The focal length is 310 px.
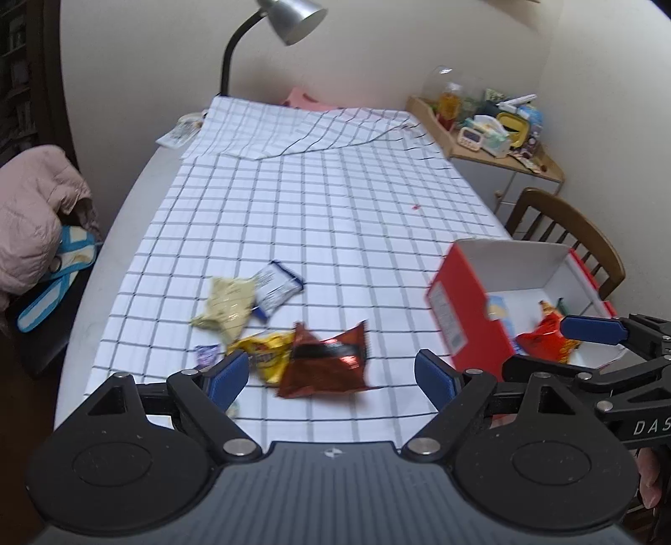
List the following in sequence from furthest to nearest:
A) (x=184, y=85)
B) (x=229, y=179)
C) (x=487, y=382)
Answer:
(x=184, y=85)
(x=229, y=179)
(x=487, y=382)

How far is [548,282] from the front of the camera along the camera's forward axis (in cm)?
49.6

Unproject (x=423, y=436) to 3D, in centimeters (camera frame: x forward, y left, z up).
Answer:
(6.2, -2.0, -3.5)

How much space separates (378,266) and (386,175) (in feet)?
1.01

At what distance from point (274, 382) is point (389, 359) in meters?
0.14

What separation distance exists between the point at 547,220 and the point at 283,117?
3.004 ft

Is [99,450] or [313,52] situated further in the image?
[313,52]

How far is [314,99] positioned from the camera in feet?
3.12

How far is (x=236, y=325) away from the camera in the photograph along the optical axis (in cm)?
34.6

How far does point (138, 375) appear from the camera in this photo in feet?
0.97

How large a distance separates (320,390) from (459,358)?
0.18m

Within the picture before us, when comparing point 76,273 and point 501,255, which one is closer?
point 501,255

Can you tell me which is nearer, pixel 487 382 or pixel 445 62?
pixel 487 382

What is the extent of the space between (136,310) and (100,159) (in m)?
0.96

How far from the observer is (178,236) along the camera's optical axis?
0.46m

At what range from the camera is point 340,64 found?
0.87 meters

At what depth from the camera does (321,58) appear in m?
0.84

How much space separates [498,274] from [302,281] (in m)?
0.30

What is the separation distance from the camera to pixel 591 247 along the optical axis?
0.74 m

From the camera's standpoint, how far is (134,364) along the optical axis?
0.30 m

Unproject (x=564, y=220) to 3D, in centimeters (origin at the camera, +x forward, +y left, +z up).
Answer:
(79.5, -74.2, 18.8)

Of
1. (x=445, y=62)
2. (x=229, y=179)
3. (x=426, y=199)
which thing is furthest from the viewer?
(x=445, y=62)

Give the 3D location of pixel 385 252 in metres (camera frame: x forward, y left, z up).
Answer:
(0.505, -0.085, 0.044)
